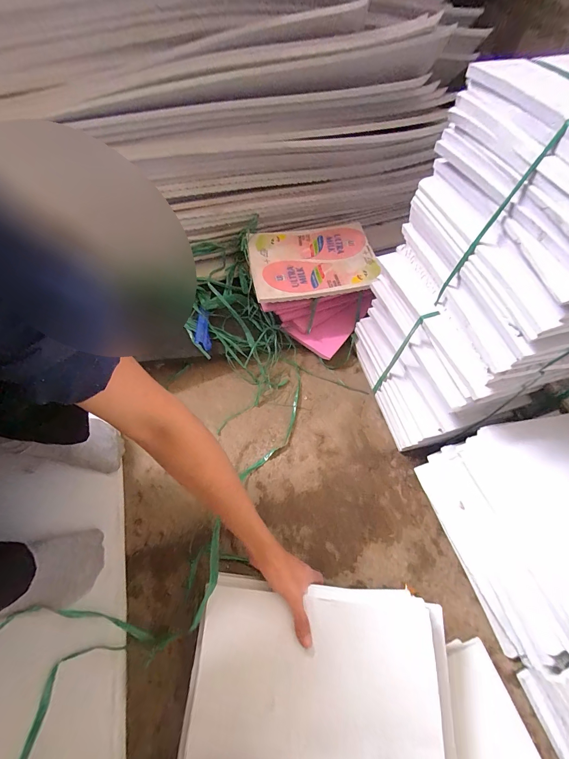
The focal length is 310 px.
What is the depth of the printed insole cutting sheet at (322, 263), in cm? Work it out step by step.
Endpoints: (250, 272), (376, 257)
Actual span: about 27.6 cm
Span in the image = sqrt((376 - 250)^2 + (272 - 257)^2) = 127 px
Depth = focal length * actual span / span in the image = 310 * 27.6 / 127 = 67.4 cm
